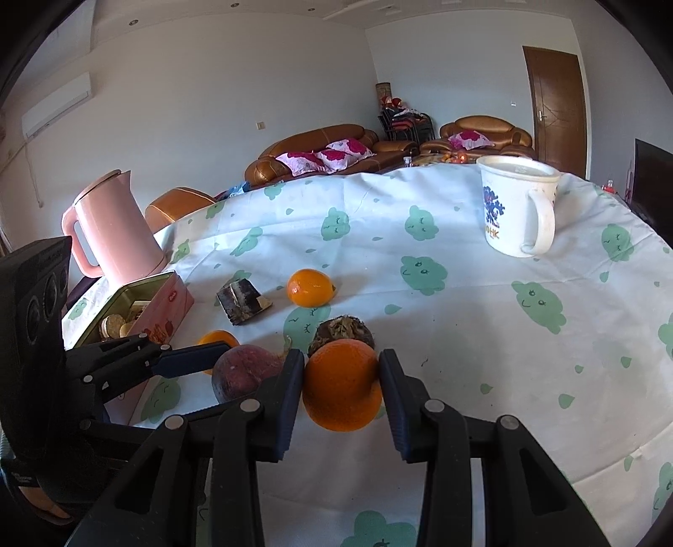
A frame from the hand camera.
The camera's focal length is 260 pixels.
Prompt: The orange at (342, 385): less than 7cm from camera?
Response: no

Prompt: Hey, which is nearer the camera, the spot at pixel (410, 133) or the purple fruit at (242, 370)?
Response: the purple fruit at (242, 370)

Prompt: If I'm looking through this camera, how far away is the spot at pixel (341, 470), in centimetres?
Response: about 11.9cm

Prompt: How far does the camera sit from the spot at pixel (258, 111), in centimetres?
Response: about 233.3cm

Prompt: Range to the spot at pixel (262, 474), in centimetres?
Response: about 12.1cm

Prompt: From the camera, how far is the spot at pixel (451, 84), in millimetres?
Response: about 2719mm

